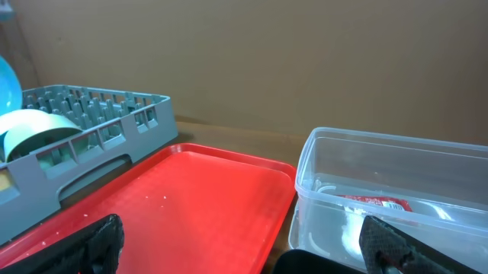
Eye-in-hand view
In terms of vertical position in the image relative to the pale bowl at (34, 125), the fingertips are further down.
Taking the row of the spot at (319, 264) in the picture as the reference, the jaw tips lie above it.
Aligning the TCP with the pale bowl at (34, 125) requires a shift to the left.
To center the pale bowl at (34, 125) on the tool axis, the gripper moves 32 cm to the left and 7 cm down.
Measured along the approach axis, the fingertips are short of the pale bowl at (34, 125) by 27 cm.
